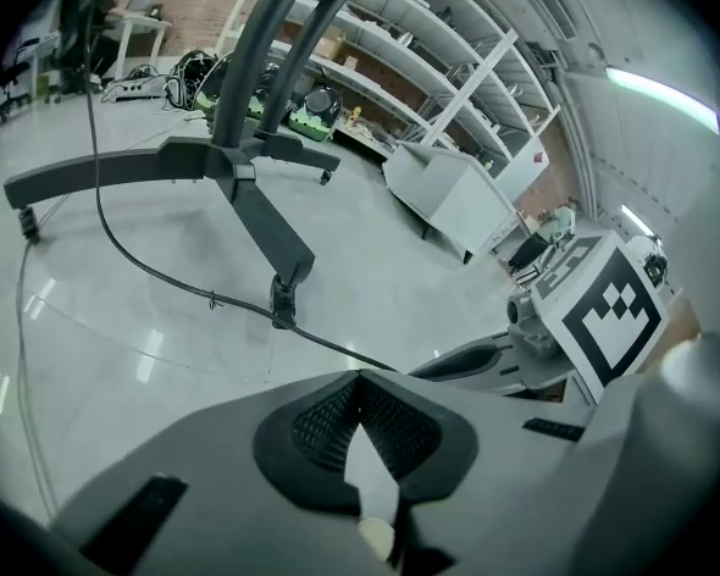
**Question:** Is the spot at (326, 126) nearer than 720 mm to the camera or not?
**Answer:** no

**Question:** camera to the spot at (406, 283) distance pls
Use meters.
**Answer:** 0.520 m from the camera.

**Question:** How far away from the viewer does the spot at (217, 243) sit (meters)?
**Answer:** 0.268 m from the camera.

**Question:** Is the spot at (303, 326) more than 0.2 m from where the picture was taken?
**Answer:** yes

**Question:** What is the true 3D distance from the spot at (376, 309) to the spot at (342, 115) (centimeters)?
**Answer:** 209.0 cm

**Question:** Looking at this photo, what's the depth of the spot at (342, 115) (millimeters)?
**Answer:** 1444 mm, roughly.

